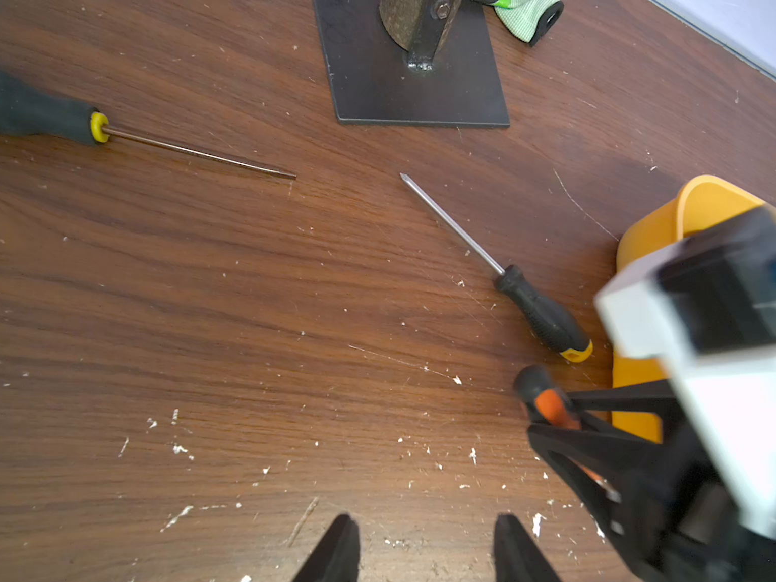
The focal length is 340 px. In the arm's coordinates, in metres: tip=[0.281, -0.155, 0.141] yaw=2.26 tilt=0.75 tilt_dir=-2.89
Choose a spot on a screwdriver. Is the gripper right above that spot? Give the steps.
Screwdriver: pixel (557, 329)
Spot straight below the gripper: (347, 453)
Error right in the image ≈ 0.147 m
Error up in the image ≈ 0.077 m
Image right, in the arm's axes = (cos(yaw), sin(yaw)) = (cos(2.26), sin(2.26)) = (-0.636, 0.772)
Image up, in the arm's axes = (-sin(yaw), cos(yaw)) = (-0.772, -0.636)
Move = error right × image right + error up × image up = 0.147 × (-0.636, 0.772) + 0.077 × (-0.772, -0.636) = (-0.153, 0.065) m
Target = tip + move = (0.281, -0.155) + (-0.153, 0.065) = (0.128, -0.090) m
Length of the move = √((-0.153)² + 0.065²) = 0.166 m
Lined up (within 0.02 m)? 0.166 ≥ 0.02, so no
